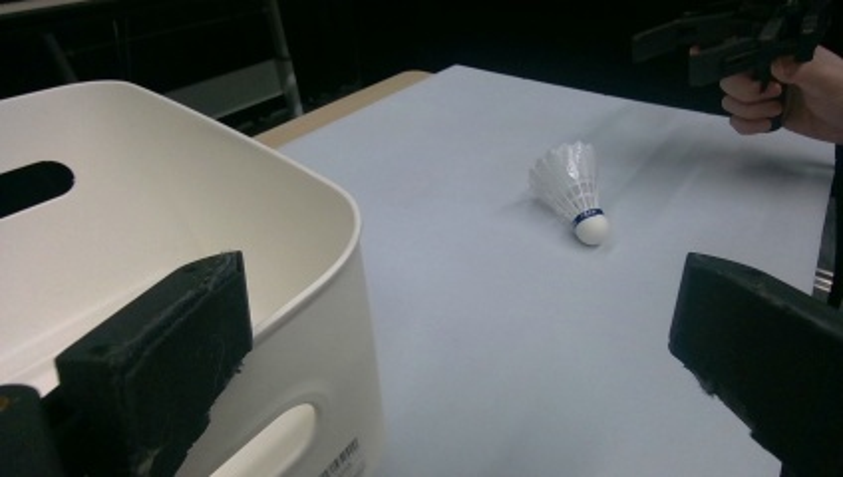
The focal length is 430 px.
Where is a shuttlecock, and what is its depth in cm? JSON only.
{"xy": [575, 189], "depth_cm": 34.8}
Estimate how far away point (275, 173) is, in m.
0.180
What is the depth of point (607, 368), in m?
0.260
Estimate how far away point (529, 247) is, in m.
0.351
